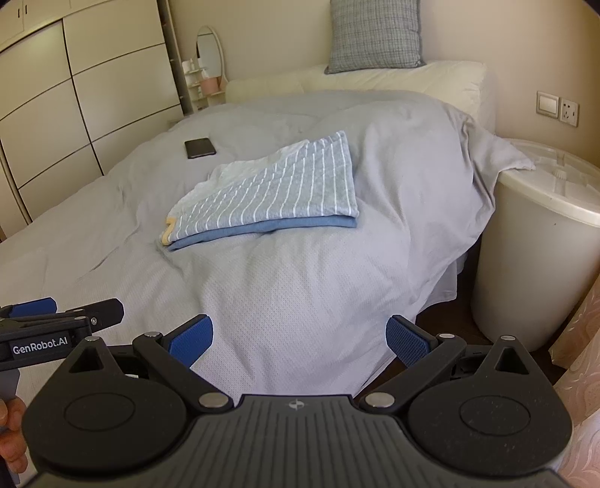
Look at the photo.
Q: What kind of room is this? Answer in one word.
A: Bedroom
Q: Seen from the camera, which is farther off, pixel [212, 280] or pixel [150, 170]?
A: Looks like pixel [150, 170].
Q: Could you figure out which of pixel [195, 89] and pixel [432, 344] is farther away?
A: Probably pixel [195, 89].
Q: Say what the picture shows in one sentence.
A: A folded blue and white striped cloth and a black phone lie on a bed with a grey cover, with a black gripper in the foreground.
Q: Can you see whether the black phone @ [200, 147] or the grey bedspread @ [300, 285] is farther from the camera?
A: The black phone, it's more distant.
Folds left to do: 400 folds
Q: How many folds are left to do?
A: 400 folds
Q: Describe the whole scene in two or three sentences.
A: A bed with a light grey cover fills most of the view, with a striped cloth and a dark phone lying on it and a grey cushion at its head. Pale cabinets stand on the left, and a round white bedside unit stands on the right below a wall switch and socket. Black gripper parts with blue pads are visible along the bottom edge.
